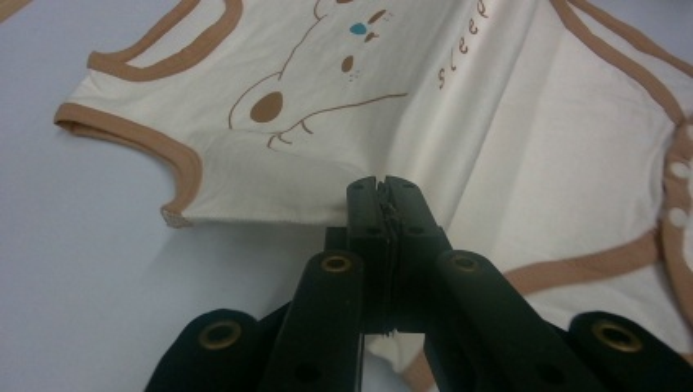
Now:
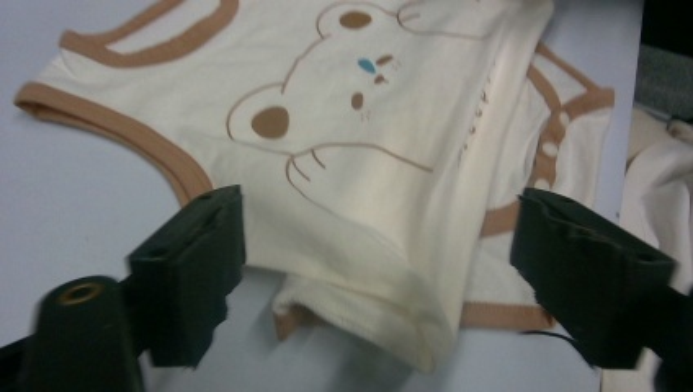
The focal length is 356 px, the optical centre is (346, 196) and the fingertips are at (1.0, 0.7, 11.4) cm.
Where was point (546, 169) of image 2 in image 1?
[679, 192]
